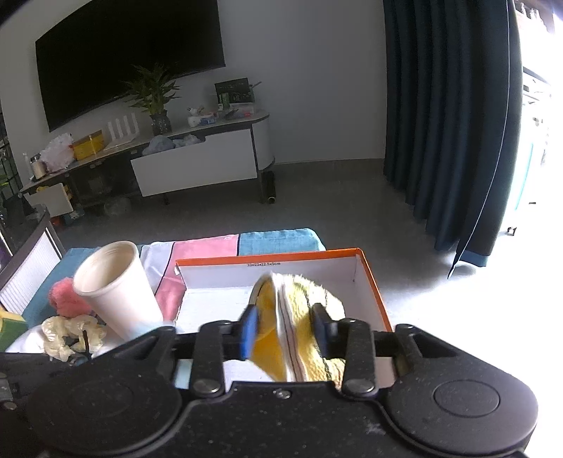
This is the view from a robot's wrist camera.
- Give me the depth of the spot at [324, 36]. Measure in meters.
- 1.078 m
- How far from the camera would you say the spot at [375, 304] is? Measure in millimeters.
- 239 mm
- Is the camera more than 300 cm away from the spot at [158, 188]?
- No
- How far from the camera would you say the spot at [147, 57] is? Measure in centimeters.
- 103.4 cm
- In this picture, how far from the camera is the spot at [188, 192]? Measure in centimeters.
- 155.6 cm
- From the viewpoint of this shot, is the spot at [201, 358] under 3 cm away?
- No
